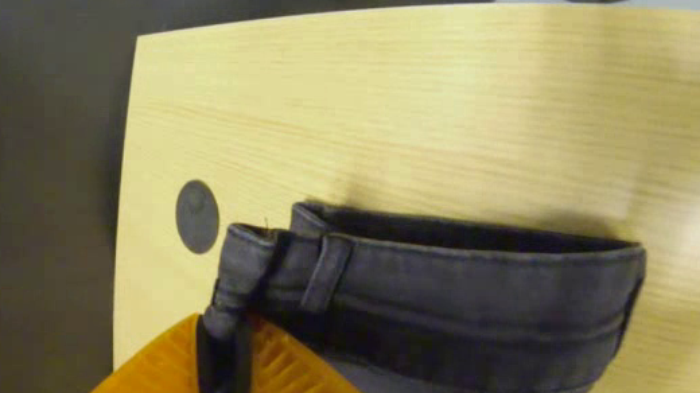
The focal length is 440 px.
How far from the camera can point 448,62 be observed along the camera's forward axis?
6.72 inches

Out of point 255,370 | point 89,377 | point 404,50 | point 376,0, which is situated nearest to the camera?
point 255,370

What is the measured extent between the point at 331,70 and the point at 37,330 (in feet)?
1.40

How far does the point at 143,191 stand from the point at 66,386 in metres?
0.31

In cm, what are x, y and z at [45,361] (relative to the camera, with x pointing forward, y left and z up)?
(37.2, 31.7, -23.0)

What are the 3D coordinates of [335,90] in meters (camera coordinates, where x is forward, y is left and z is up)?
(0.211, 0.006, 0.059)

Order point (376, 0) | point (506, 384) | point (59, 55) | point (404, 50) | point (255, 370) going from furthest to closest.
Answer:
point (376, 0) → point (59, 55) → point (404, 50) → point (506, 384) → point (255, 370)

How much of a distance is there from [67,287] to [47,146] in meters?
0.18

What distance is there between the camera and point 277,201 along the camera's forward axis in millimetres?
246

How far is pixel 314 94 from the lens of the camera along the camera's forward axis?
0.726 feet

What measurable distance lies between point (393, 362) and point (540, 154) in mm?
102

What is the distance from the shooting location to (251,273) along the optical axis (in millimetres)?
139

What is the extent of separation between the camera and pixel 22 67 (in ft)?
0.97

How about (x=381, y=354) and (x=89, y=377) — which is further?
(x=89, y=377)

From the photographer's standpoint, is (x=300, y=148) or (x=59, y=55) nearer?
(x=300, y=148)

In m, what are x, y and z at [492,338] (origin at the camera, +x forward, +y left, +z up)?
(0.144, -0.054, -0.057)

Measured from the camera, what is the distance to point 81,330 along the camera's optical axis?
15.82 inches

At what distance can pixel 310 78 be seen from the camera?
0.22 meters

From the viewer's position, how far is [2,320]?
327 mm

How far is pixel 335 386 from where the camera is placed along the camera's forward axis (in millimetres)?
106

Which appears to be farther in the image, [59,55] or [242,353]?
[59,55]

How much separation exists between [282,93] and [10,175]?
0.961 feet

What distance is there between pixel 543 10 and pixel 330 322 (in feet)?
0.51
